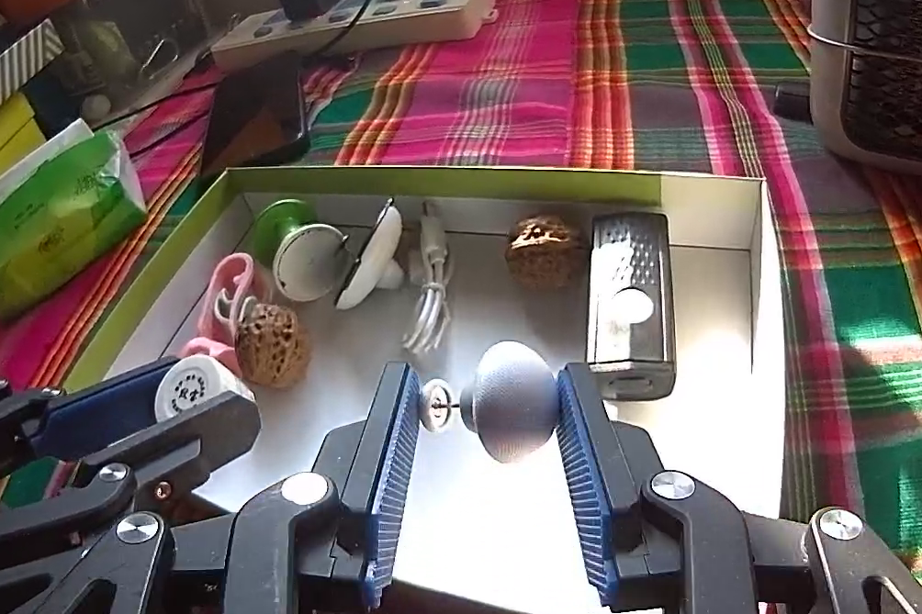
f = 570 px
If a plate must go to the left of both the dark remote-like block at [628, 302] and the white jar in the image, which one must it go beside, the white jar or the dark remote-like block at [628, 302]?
the white jar
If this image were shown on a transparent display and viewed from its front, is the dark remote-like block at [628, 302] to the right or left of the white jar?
right
